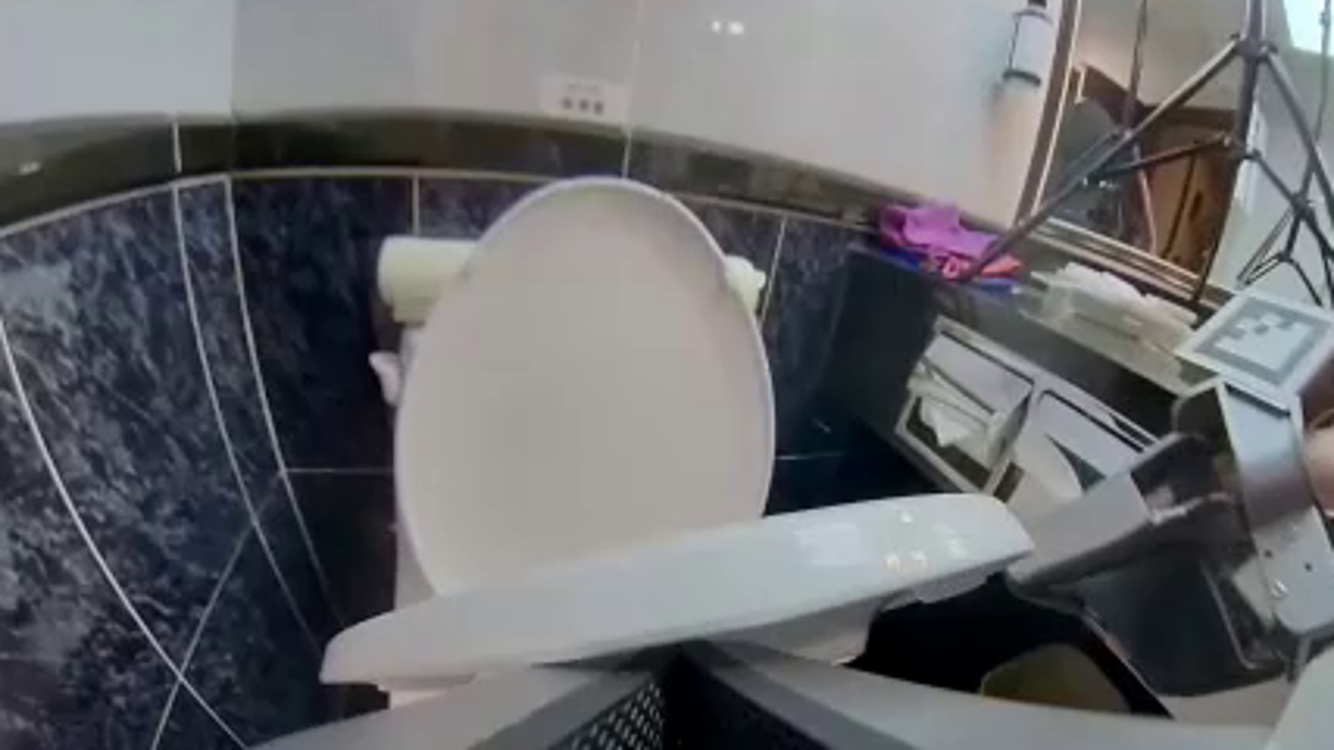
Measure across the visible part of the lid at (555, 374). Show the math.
Real span ≈ 31.9 cm
Opposite edges: (400, 413), (755, 326)
Span in the image = √((755 - 400)² + (413 - 326)²) = 366 px
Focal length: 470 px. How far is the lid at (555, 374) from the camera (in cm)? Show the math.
Depth = focal length × real span / span in the image = 470 × 31.9 / 366 = 41.0 cm
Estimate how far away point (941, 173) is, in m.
0.637
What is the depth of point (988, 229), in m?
0.712
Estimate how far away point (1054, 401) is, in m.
0.386
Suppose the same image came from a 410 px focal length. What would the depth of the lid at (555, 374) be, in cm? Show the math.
Depth = focal length × real span / span in the image = 410 × 31.9 / 366 = 35.7 cm
